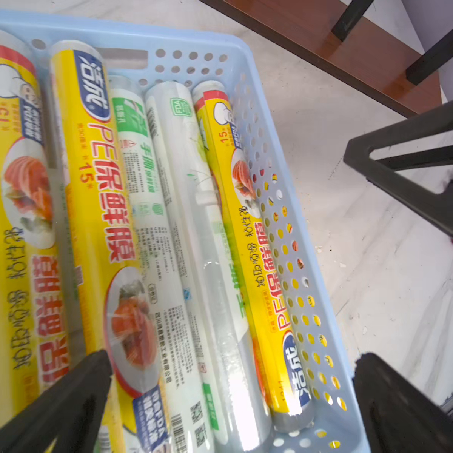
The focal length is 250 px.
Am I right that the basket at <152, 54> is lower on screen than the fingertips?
No.

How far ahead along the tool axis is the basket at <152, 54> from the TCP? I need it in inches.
Roughly 8 inches ahead of the tips.

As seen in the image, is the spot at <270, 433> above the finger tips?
No.

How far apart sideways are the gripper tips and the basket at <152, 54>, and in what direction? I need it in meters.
0.07 meters left.

